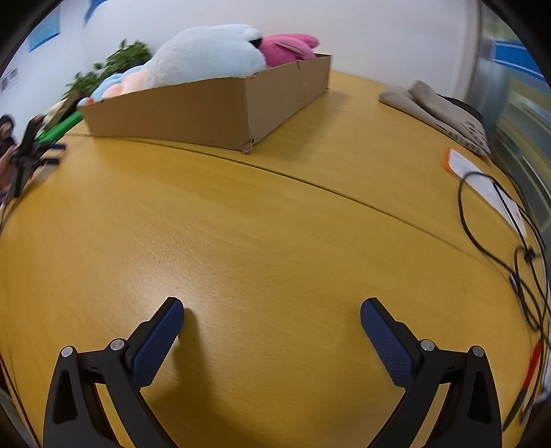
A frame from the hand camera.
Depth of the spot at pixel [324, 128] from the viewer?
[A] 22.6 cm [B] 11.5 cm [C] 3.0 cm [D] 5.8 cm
A
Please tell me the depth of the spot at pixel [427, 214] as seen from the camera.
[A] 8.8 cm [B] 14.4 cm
B
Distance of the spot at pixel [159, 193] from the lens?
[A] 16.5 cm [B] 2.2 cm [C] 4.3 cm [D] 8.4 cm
A
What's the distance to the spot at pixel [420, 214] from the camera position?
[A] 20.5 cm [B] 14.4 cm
B
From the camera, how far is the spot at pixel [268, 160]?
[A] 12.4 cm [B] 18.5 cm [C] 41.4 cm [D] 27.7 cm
B
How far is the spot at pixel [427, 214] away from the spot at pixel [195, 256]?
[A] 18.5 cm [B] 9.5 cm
A
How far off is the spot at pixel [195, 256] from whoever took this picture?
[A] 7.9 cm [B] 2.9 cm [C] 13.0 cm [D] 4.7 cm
C
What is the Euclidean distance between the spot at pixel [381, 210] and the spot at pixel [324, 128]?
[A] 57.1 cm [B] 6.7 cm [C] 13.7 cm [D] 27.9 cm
C
